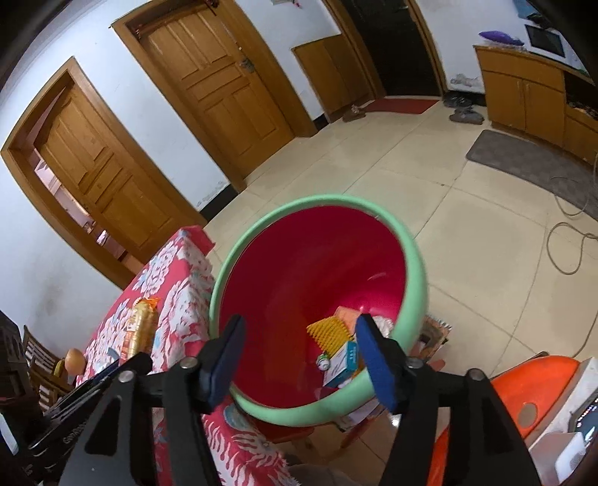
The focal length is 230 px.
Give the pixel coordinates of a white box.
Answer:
(558, 454)

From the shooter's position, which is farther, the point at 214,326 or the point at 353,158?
the point at 353,158

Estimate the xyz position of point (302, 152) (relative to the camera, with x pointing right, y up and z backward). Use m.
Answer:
(0.022, 0.910, -1.800)

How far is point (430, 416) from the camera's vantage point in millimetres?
48

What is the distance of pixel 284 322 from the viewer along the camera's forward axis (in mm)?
367

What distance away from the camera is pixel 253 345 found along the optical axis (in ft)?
0.987

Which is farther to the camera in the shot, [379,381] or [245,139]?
[245,139]

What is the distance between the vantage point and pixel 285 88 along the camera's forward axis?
1637mm

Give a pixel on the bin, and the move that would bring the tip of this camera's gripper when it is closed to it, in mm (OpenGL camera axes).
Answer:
(284, 277), offset (-24, 10, -214)

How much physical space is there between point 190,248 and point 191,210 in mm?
1524

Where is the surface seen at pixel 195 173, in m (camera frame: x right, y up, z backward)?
(-0.813, 0.674, -1.571)

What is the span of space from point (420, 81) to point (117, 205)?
10.195 feet

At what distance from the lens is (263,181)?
1761 mm

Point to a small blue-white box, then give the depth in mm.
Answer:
[342, 365], 319 mm

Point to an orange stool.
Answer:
(523, 396)

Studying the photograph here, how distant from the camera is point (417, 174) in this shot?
100.5 centimetres

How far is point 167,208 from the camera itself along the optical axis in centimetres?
174.0

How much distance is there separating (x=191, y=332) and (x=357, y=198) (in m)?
0.224

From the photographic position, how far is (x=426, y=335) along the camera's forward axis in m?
0.337

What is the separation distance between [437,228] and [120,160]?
7.161 feet

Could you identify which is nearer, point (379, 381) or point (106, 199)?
point (379, 381)
